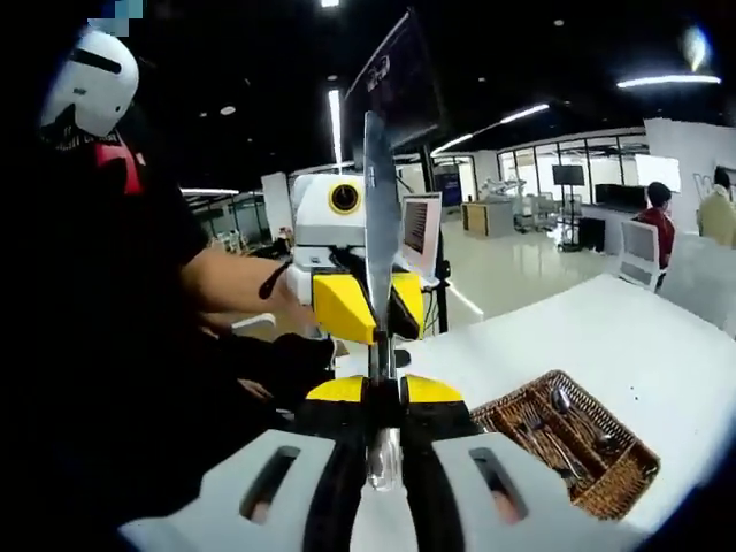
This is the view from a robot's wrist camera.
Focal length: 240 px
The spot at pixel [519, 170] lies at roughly 5526 mm from the camera.
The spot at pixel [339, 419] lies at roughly 68 mm from the camera.
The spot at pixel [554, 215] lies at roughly 4832 mm from the camera.
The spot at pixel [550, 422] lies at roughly 286 mm from the camera.
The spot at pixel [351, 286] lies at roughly 112 mm from the camera.
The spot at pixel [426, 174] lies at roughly 749 mm from the camera.
